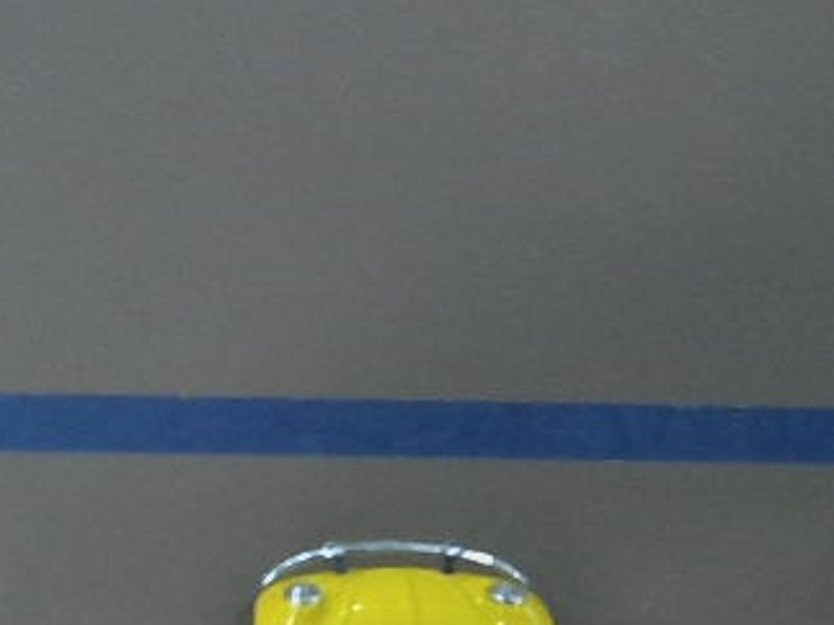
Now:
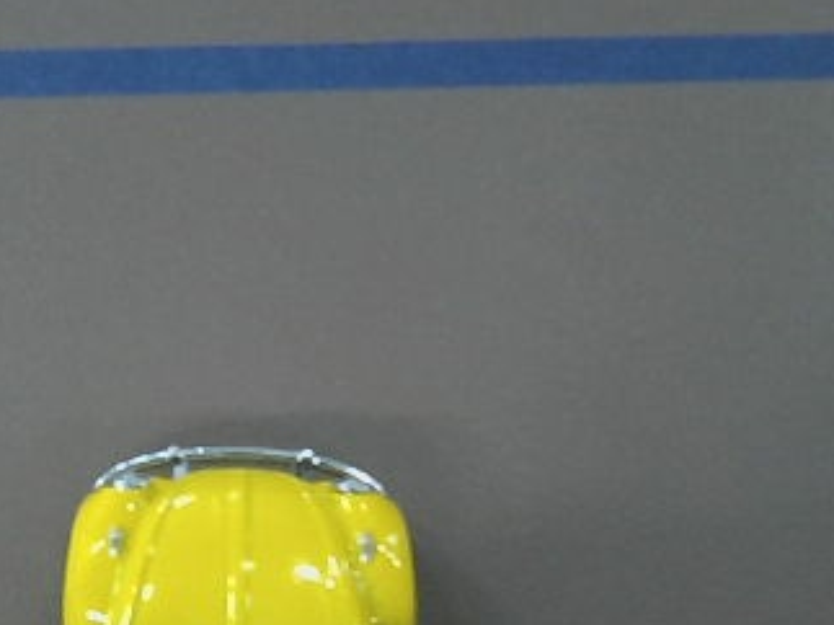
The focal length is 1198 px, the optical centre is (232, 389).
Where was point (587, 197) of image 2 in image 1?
out of view
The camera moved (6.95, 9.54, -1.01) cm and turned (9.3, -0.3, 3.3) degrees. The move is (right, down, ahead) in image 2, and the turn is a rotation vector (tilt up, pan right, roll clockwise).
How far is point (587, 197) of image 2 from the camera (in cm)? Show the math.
Same point in image 1: out of view, so can't triangulate
Estimated depth ≈ 21.0 cm
